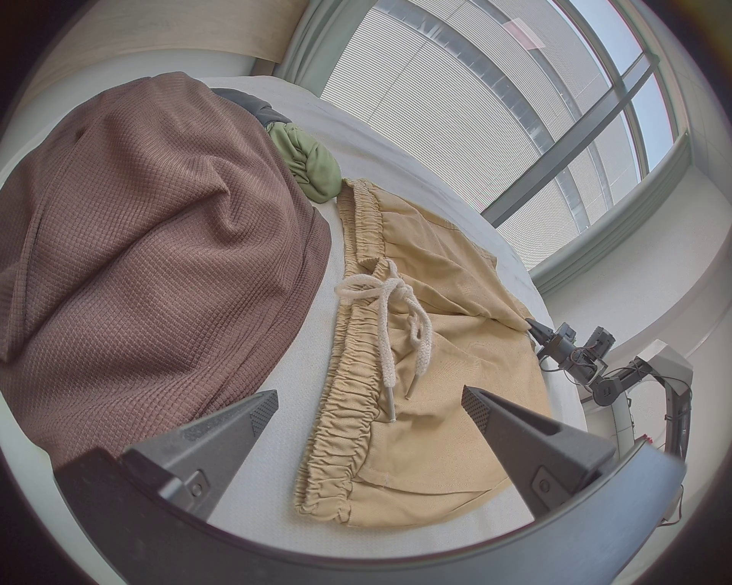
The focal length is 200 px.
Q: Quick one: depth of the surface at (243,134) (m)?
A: 0.137
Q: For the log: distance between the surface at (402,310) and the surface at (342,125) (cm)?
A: 62.9
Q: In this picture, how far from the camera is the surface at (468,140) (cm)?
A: 92.6
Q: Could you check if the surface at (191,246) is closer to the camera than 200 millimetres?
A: yes
